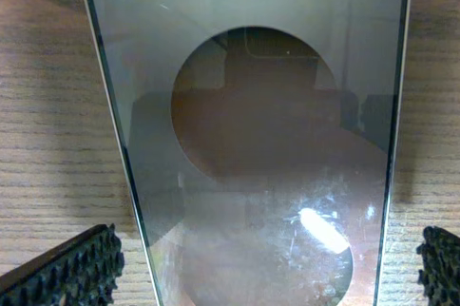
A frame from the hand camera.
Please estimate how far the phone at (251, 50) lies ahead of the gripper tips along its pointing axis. 1.7 centimeters
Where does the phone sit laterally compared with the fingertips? left 0.6 centimeters
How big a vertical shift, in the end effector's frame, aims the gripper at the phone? up 5.5 centimeters
